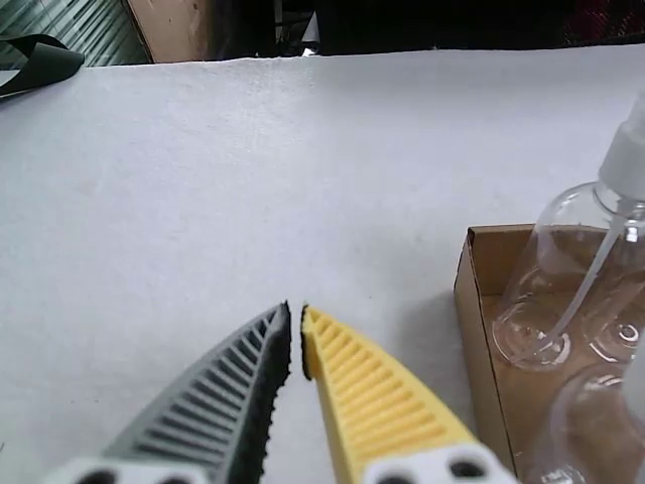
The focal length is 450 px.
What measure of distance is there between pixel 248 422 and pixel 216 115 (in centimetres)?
33.0

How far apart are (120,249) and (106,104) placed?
18.1cm

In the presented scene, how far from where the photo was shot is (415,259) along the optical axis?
267 mm

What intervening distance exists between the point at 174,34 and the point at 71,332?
904 millimetres

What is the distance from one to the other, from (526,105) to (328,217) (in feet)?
0.633

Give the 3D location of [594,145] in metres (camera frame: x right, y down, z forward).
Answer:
(0.192, -0.070, 0.323)

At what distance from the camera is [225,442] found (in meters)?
0.083

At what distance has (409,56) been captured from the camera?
0.418 meters

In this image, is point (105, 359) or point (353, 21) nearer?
point (105, 359)

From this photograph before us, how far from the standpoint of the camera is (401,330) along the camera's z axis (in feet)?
0.781

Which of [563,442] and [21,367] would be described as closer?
[563,442]

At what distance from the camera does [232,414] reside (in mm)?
90

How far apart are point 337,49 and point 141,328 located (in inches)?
17.30

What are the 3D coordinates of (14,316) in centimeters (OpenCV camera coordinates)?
(-17.5, 4.1, 26.0)

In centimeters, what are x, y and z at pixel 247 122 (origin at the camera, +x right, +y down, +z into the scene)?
(-6.0, -9.9, 36.9)

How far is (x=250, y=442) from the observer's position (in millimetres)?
88

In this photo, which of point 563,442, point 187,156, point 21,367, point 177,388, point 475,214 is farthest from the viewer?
point 187,156

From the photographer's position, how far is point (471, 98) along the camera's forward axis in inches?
14.56

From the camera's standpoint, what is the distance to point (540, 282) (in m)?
0.193

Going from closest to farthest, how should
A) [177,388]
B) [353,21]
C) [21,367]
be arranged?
[177,388], [21,367], [353,21]

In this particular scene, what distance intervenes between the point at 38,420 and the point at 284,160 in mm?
216

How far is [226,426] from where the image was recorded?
87 millimetres

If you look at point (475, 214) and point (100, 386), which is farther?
point (475, 214)
